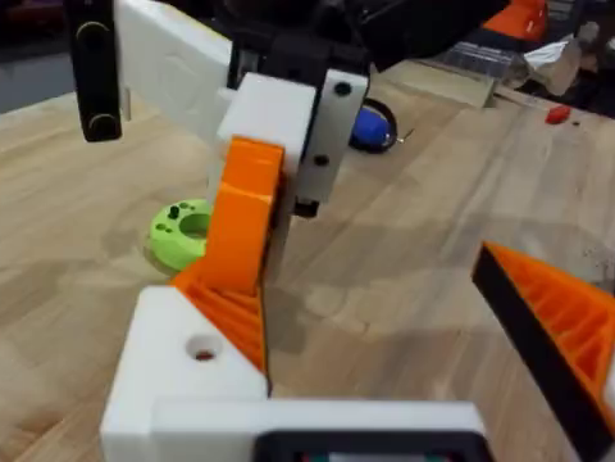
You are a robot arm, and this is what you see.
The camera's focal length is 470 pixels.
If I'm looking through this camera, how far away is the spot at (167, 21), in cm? I'd say 24.5 centimeters.
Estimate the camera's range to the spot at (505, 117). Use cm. I'd estimate 80.0 centimeters.
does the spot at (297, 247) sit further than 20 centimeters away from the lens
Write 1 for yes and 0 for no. 1
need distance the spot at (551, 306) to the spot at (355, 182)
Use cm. Straight line: 42.8 centimeters.
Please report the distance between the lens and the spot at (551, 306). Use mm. That's 143 millimeters.
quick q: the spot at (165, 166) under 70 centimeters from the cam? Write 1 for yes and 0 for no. 1
